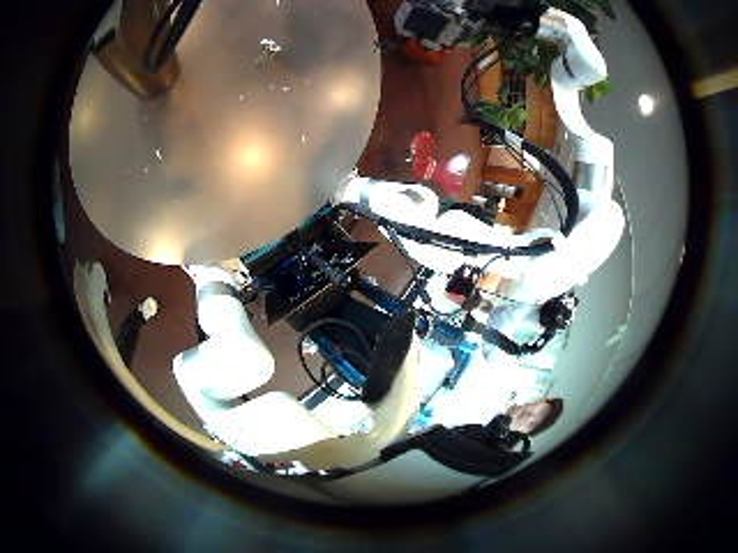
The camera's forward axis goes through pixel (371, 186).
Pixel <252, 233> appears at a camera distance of 32.1 cm.
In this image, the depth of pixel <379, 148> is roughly 172.2 cm.
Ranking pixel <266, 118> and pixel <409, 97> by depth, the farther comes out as pixel <409, 97>.
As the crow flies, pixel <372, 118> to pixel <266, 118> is 31.9 cm.
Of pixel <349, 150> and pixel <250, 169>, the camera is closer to pixel <250, 169>.
